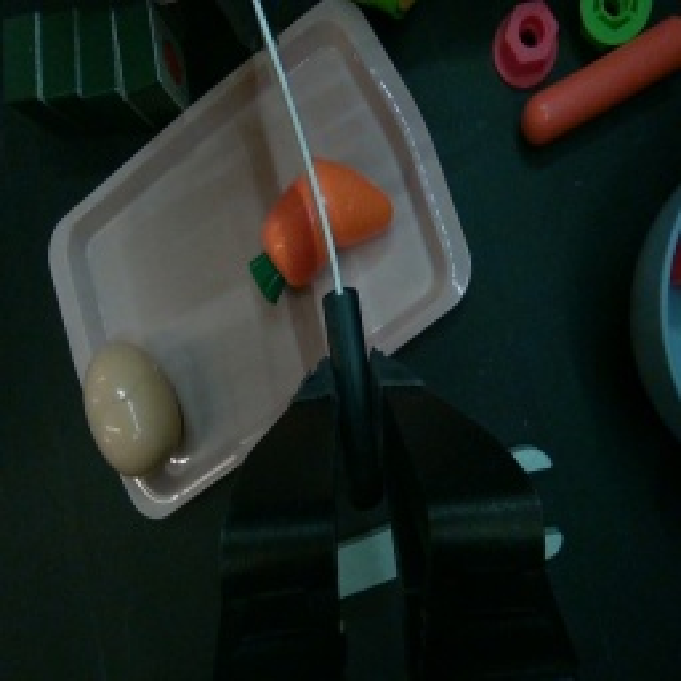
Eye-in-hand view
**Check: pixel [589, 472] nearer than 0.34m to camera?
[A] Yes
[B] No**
[A] Yes

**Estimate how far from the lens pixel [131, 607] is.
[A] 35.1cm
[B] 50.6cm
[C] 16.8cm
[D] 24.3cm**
[D] 24.3cm

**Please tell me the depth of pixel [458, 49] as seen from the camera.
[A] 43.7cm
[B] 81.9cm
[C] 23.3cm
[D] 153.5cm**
[C] 23.3cm

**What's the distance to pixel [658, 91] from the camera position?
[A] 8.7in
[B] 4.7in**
[A] 8.7in

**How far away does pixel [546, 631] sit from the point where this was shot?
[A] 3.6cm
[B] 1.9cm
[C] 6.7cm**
[C] 6.7cm

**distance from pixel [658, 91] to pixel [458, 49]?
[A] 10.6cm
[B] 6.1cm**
[A] 10.6cm

